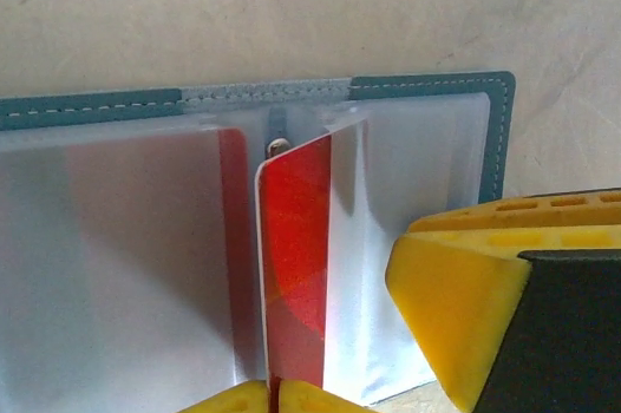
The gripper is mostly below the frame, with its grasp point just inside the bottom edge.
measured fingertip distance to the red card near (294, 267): 3 centimetres
